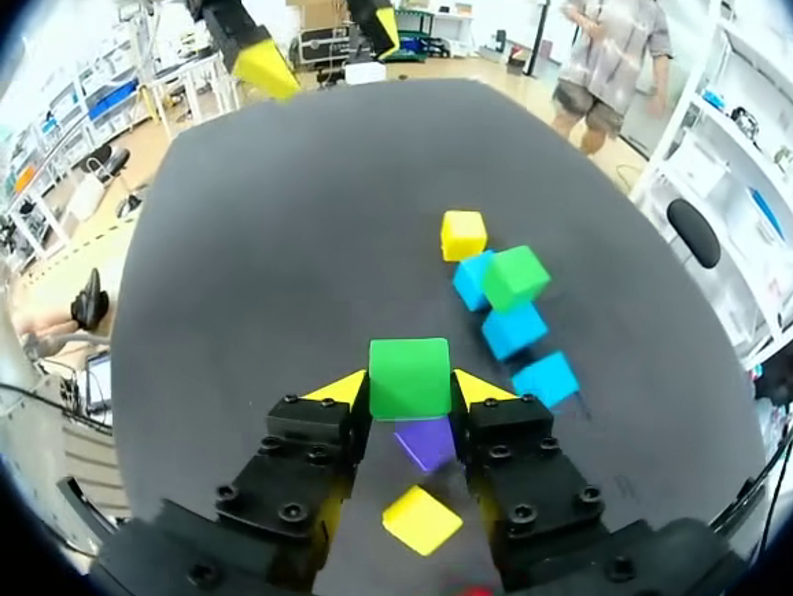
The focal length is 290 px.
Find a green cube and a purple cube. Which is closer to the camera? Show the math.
Green cube: pixel (409, 378), depth: about 9.8 cm
Purple cube: pixel (425, 441), depth: about 13.4 cm
Comparison: 9.8 < 13.4
Closer to the camera: green cube
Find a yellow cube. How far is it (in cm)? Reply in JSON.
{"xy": [421, 518], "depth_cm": 10.7}
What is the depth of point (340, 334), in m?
0.196
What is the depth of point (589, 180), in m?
0.361
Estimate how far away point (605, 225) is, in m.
0.303
